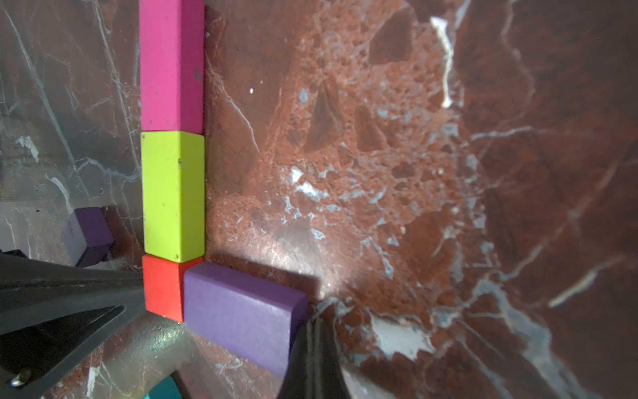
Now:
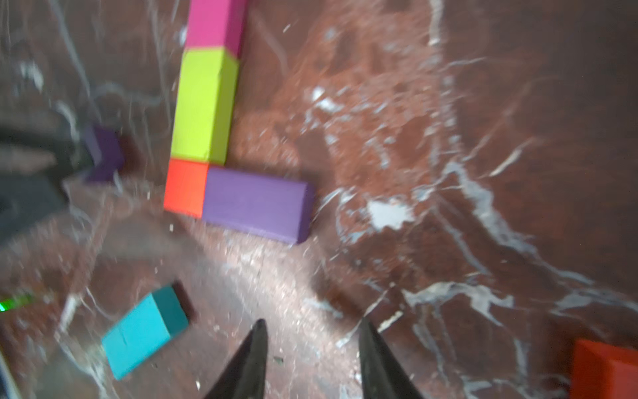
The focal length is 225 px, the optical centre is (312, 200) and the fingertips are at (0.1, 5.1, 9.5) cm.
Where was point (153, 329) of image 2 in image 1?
out of view
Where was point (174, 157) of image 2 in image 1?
[148, 253]
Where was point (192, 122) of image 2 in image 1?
[160, 217]
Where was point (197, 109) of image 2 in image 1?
[162, 202]
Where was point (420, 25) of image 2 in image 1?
[425, 80]
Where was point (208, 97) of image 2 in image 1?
[171, 189]
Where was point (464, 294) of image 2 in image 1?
out of view
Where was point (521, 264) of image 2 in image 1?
out of view
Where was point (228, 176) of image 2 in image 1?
[205, 284]
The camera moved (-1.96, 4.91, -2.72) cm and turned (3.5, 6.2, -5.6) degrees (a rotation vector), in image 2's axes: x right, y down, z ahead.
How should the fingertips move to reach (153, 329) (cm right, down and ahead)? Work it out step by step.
Match in image 1: out of view, so can't triangulate
Depth by eye ~ 14.0 cm
Right of the camera ~ -9.9 cm
Down from the camera ~ 7.5 cm
Offset = (right, down, depth) - fingertips = (-9.9, 7.5, 14.0) - (0.1, 5.1, 9.5) = (-10.0, 2.4, 4.5) cm
Between the fingers? no
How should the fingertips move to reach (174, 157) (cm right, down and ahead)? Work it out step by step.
Match in image 1: (148, 253)
Lens distortion: small
Corrected for the turn = (148, 253) rotated by (-3.5, -6.2, 5.6) degrees = (99, 254)
Disparity in y = 254 - 157 = 97 px
Pixels from centre = 254 - 200 = 54 px
Depth = (focal length * move down - pixels from centre * move ahead) / disparity = (225 * 4.91 - 54 * (-2.72)) / 97 = (1104.75 - (-146.88)) / 97 = 1251.63 / 97 = 12.9 cm
Right of the camera ~ -7.9 cm
Down from the camera ~ -2.3 cm
Offset = (right, down, depth) - fingertips = (-7.9, -2.3, 12.9) - (0.1, 5.1, 9.5) = (-8.0, -7.4, 3.4) cm
Between the fingers? no
